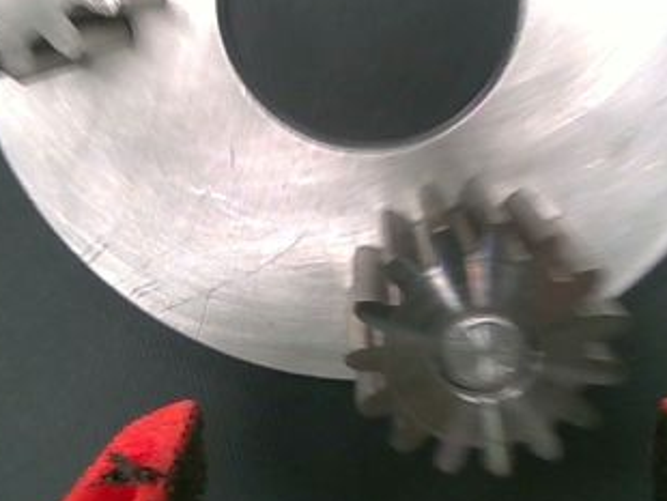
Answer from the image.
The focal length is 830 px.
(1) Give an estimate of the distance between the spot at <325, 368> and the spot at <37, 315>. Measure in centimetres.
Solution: Approximately 5.7 cm.
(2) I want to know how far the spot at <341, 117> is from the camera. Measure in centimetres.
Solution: Approximately 14.7 cm.
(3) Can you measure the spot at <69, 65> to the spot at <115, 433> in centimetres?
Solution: Approximately 8.1 cm.
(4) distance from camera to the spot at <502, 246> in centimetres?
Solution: Approximately 11.7 cm.
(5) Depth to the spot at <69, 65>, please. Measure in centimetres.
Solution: Approximately 12.0 cm.
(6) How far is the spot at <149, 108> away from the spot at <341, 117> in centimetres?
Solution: Approximately 3.3 cm.
